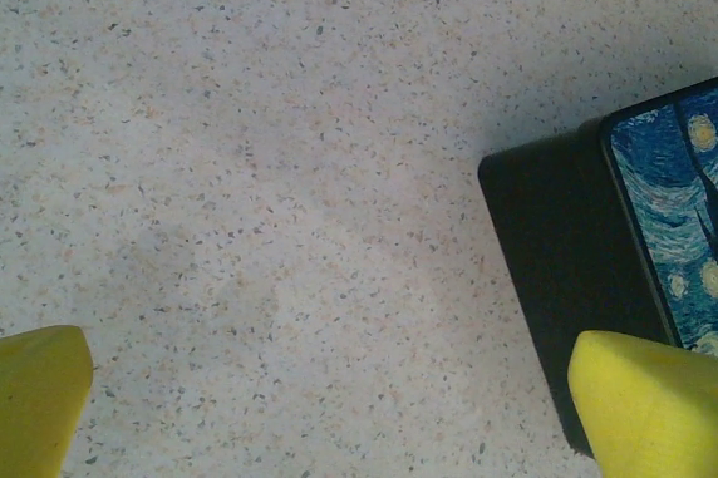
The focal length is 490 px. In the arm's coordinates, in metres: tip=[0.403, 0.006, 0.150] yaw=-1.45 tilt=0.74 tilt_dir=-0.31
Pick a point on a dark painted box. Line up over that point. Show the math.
Dark painted box: pixel (606, 208)
Going straight down, the gripper lands at: (222, 304)
Offset right in the picture ≈ 0.143 m
Offset up in the picture ≈ 0.040 m
Picture right, in the arm's axes = (cos(yaw), sin(yaw)) = (cos(-1.45), sin(-1.45)) = (0.121, -0.993)
Picture up, in the arm's axes = (-sin(yaw), cos(yaw)) = (0.993, 0.121)
Move = offset right × picture right + offset up × picture up = 0.143 × (0.121, -0.993) + 0.040 × (0.993, 0.121) = (0.057, -0.137) m
New position = tip + move = (0.403, 0.006) + (0.057, -0.137) = (0.460, -0.131) m
Distance to move = √(0.057² + (-0.137)²) = 0.148 m
Lined up to begin with (within 0.02 m)? 0.148 ≥ 0.02, so no
